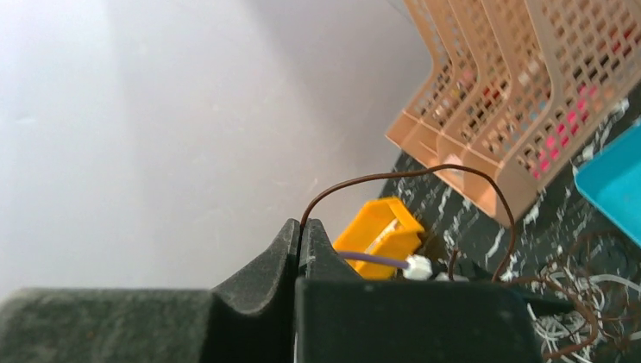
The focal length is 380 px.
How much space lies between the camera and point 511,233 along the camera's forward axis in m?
0.536

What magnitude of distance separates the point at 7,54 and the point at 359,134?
670 mm

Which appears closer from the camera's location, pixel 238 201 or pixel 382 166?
pixel 238 201

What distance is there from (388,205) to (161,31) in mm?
542

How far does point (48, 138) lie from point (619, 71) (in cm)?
88.0

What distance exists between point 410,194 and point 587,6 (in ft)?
1.424

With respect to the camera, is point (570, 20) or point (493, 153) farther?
point (493, 153)

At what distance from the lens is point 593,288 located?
1.384ft

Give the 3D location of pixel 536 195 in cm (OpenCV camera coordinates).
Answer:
(31.2, 2.0, 53.7)

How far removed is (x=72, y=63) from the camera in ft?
2.101

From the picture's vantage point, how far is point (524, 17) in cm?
51.6

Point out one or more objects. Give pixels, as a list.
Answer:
- brown cable (404, 174)

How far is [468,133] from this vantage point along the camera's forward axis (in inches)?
25.96

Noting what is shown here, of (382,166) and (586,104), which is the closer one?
(586,104)

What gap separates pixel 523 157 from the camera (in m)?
0.505

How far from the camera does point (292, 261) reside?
96 mm

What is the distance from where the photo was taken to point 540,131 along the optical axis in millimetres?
496

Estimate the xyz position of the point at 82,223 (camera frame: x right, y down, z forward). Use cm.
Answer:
(-43.2, 7.7, 67.3)
